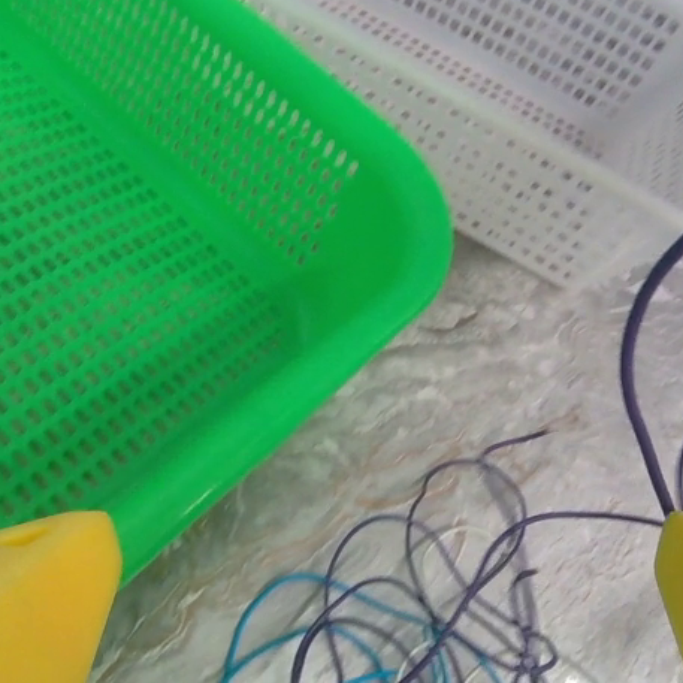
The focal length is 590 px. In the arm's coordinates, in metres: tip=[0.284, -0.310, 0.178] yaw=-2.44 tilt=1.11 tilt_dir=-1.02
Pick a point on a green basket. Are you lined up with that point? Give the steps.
Green basket: at (163, 235)
Going straight down, the gripper lands at: (259, 663)
Gap right in the picture: about -0.075 m
Gap up in the picture: about 0.186 m
Picture right, in the arm's axes = (cos(yaw), sin(yaw)) = (cos(-2.44), sin(-2.44)) = (-0.764, -0.645)
Picture up, in the arm's axes = (-sin(yaw), cos(yaw)) = (0.645, -0.764)
Move = gap right * picture right + gap up * picture up = -0.075 * (-0.764, -0.645) + 0.186 * (0.645, -0.764) = (0.177, -0.094) m
New position = tip + move = (0.284, -0.310) + (0.177, -0.094) = (0.461, -0.404) m
Distance to move = sqrt(0.177^2 + (-0.094)^2) = 0.200 m
Lined up (within 0.02 m)? 0.200 >= 0.02, so no
